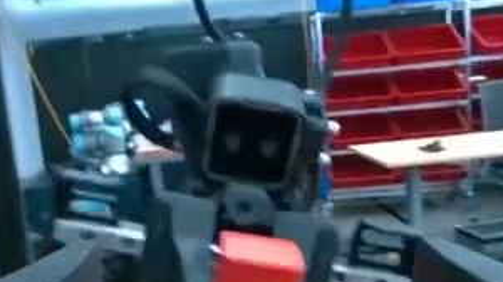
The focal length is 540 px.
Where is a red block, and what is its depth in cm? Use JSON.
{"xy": [260, 262], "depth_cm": 15.2}
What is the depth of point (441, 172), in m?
4.501
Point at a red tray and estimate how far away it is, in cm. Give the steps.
Pixel: (421, 86)
Edges: (393, 88), (465, 82)
Size in pixels = sqrt((465 - 393)^2 + (88 - 82)^2) = 72 px
Physical size ≈ 60.1 cm
Depth = focal length * physical size / size in pixels = 540 * 60.1 / 72 = 450.8 cm
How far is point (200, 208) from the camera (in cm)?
24.3
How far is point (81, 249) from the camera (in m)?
0.097
